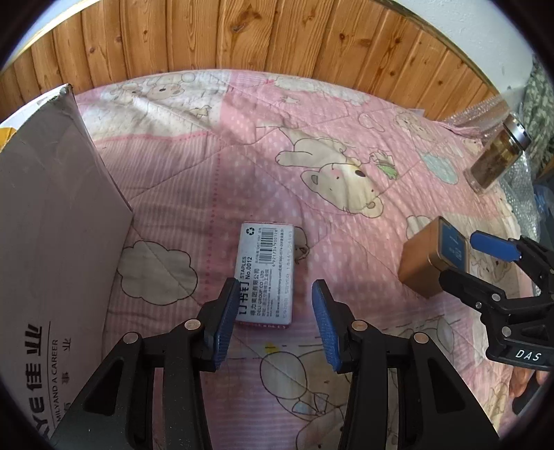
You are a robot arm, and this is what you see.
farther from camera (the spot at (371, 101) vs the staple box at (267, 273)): The spot at (371, 101).
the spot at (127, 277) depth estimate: 12.3 cm.
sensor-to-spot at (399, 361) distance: 6.1 cm.
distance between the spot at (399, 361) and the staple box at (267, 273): 8.8 cm.
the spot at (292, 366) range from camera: 11.5 cm.
